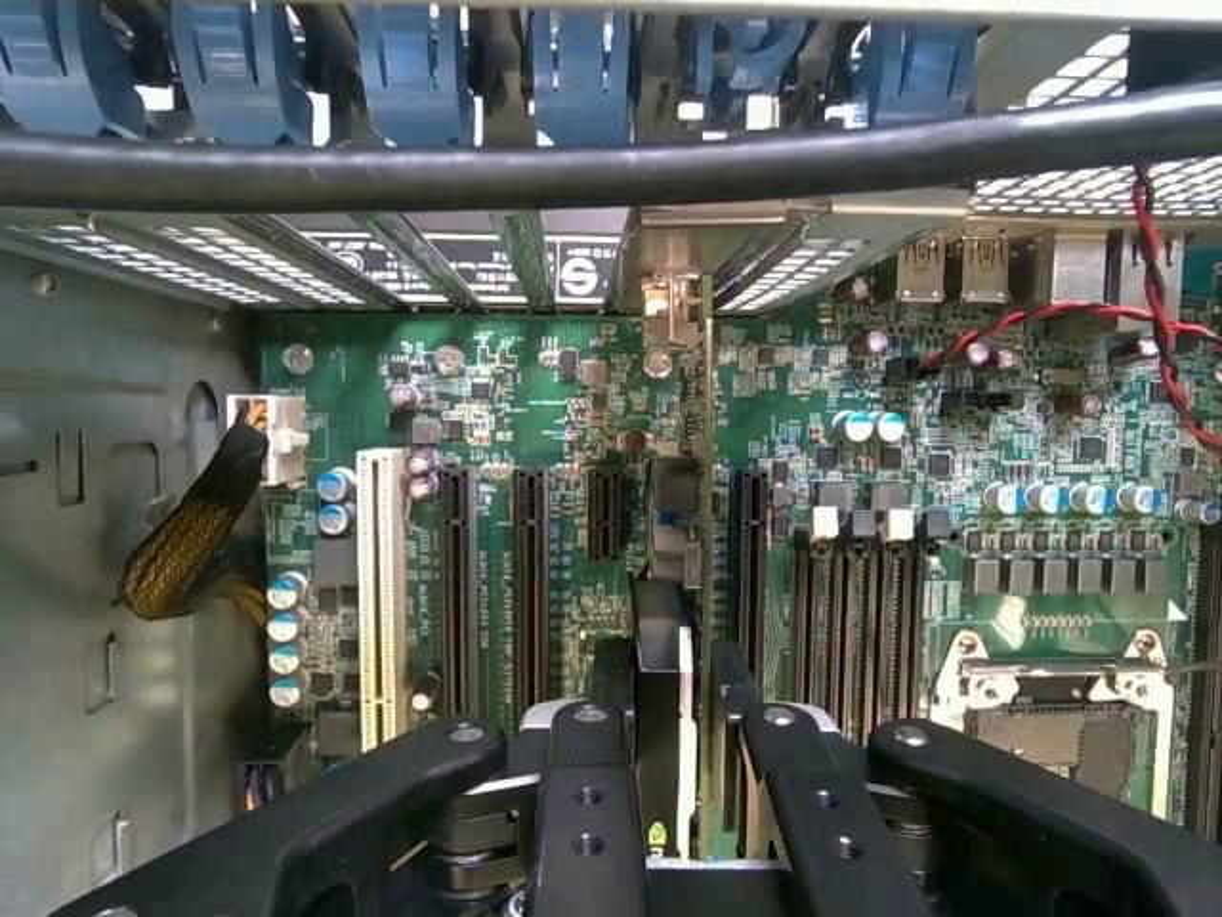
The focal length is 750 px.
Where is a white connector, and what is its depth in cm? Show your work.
Pixel: (277, 415)
Edges: (268, 396), (268, 484)
Apparent span = 484 − 396 = 88 px
Actual span ≈ 2.2 cm
Depth = focal length × actual span ÷ apparent span = 750 × 2.2 ÷ 88 = 18.8 cm
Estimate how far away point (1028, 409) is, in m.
0.218
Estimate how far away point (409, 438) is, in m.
0.211
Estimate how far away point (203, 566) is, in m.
0.146
